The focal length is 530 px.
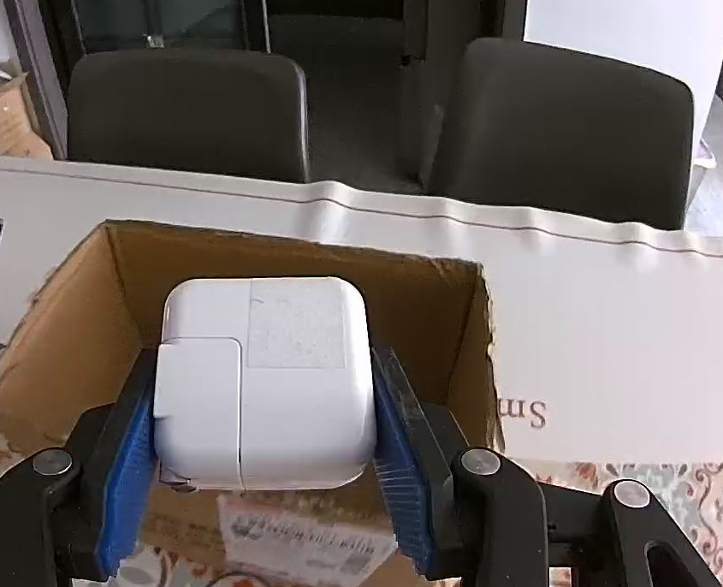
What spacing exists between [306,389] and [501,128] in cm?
67.6

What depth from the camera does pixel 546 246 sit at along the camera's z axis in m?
0.53

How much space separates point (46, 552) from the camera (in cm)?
5.3

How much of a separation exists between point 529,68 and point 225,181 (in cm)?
44.0

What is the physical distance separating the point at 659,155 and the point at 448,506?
0.75 meters

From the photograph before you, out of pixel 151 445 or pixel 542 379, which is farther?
pixel 542 379

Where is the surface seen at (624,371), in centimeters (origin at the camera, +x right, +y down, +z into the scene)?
(23.2, 7.3, 42.1)

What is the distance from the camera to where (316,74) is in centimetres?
242.1

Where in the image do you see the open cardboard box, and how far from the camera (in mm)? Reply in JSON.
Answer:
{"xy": [463, 323], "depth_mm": 306}

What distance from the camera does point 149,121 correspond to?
62.9 cm

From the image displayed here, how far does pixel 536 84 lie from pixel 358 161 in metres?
1.27

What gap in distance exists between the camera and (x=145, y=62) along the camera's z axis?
60.6 cm

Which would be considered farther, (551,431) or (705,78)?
(705,78)

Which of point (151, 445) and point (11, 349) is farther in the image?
point (11, 349)

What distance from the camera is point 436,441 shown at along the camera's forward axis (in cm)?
8.7

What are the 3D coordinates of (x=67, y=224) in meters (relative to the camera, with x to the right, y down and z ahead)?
(-0.334, -0.073, 0.532)

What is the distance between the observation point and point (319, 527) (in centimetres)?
18.9

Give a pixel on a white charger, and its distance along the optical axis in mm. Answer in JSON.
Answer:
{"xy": [270, 382], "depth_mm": 100}

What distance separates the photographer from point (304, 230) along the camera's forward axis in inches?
21.22
